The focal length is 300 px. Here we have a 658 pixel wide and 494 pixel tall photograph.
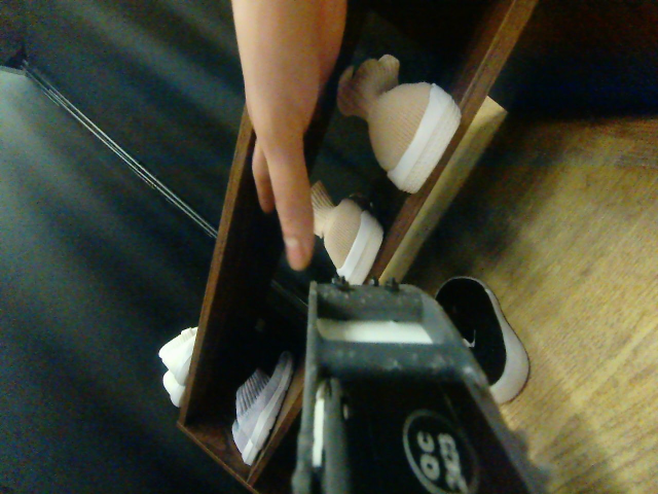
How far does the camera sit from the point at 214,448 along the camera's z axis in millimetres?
349

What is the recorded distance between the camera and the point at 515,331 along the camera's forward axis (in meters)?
0.209

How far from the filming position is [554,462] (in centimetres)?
14.4

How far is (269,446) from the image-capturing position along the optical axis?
0.298m

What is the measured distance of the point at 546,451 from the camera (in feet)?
0.496

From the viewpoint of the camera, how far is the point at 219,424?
1.185 ft

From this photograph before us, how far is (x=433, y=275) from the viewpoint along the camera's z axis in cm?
37.9

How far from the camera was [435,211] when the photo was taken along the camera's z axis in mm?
472

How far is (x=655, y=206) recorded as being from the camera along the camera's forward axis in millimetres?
155
